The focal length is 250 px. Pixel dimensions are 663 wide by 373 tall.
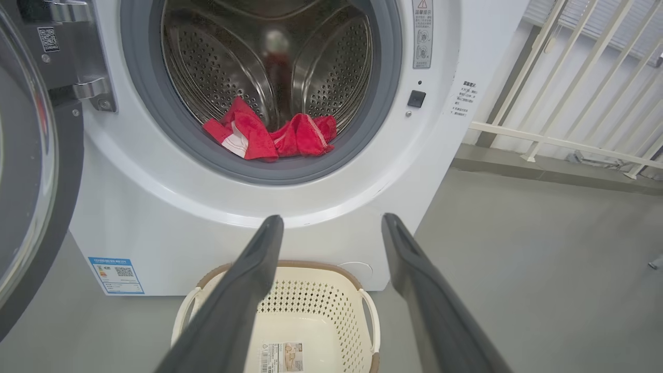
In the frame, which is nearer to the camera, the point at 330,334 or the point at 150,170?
the point at 150,170

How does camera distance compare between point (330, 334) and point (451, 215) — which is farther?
point (451, 215)

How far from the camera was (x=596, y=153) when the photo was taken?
1440 millimetres

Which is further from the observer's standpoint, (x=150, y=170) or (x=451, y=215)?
(x=451, y=215)

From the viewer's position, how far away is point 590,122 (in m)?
1.320

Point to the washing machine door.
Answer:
(26, 155)

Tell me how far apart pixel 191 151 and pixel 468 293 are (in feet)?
2.476

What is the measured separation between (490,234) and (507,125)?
0.727 meters

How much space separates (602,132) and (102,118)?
6.947 ft

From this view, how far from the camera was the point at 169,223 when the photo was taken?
1.323 feet

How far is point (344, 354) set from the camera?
45.7 cm

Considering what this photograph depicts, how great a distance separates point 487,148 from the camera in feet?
4.771

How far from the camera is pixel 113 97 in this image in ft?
0.943

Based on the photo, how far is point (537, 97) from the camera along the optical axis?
1.221 metres

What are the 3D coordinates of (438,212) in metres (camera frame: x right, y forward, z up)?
(0.419, 1.001, -0.057)

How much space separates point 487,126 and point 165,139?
1.477 m

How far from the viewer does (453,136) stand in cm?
37.4

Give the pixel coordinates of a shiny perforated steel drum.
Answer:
(321, 77)

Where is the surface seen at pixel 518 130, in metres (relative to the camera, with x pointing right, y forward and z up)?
(1.009, 1.354, 0.366)
